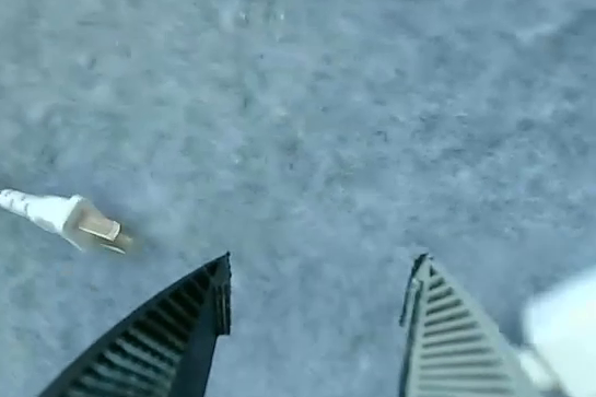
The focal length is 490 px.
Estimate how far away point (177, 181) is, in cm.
16.9
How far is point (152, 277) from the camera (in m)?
0.18
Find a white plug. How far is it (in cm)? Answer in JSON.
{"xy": [72, 219], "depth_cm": 16.1}
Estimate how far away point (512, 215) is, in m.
0.14
